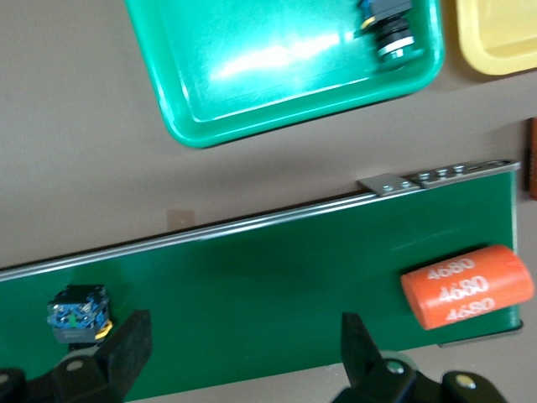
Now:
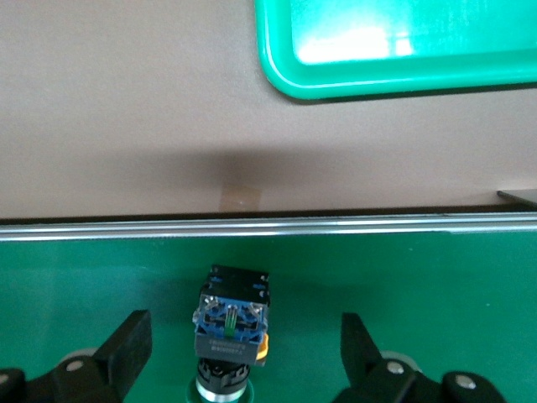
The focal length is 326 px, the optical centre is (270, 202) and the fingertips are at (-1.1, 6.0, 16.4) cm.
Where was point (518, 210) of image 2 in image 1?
[361, 193]
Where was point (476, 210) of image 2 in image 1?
[341, 196]
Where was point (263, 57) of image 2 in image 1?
[168, 127]
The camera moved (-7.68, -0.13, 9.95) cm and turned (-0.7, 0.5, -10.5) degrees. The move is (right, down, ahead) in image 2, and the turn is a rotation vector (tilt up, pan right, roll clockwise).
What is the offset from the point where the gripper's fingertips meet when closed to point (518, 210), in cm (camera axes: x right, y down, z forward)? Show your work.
In image 1: (361, 193)
Lens distortion: small
Corrected for the turn = (361, 193) rotated by (0.7, -0.5, 10.5) degrees = (358, 206)
Parallax in x = 358 - 518 = -160 px
Pixels from centre = 358 - 270 = 88 px
Depth = (focal length · move right - pixels from centre · move ahead) / parallax = (326 · (-7.68) - 88 · 9.95) / (-160) = (-2503.68 - 875.6) / (-160) = -3379.28 / (-160) = 21.1 cm
Right of the camera = (x - centre x) · depth / focal length = (518 - 270) · 21.1 / 326 = 16.1 cm
Down from the camera = (y - centre y) · depth / focal length = (210 - 202) · 21.1 / 326 = 0.5 cm
Offset = (right, down, depth) - fingertips = (16.1, 0.5, 21.1) - (-1.1, 6.0, 16.4) = (17.2, -5.5, 4.7) cm
Would closing now pinch that exact spot? no
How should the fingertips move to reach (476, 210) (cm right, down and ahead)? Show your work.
In image 1: (341, 196)
Lens distortion: small
Corrected for the turn = (341, 196) rotated by (0.7, -0.5, 10.5) degrees = (338, 205)
Parallax in x = 338 - 476 = -138 px
Pixels from centre = 338 - 270 = 68 px
Depth = (focal length · move right - pixels from centre · move ahead) / parallax = (326 · (-7.68) - 68 · 9.95) / (-138) = (-2503.68 - 676.6) / (-138) = -3180.28 / (-138) = 23.0 cm
Right of the camera ≈ 14.7 cm
Down from the camera ≈ 0.5 cm
Offset = (right, down, depth) - fingertips = (14.7, 0.5, 23.0) - (-1.1, 6.0, 16.4) = (15.8, -5.5, 6.6) cm
Would closing now pinch that exact spot? no
